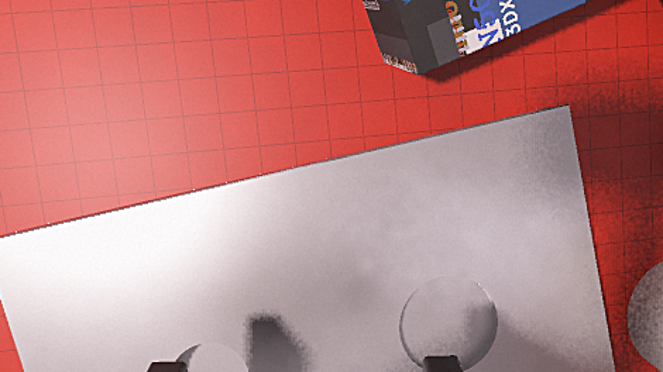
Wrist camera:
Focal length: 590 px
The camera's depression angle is 84°.
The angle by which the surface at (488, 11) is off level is 15°.
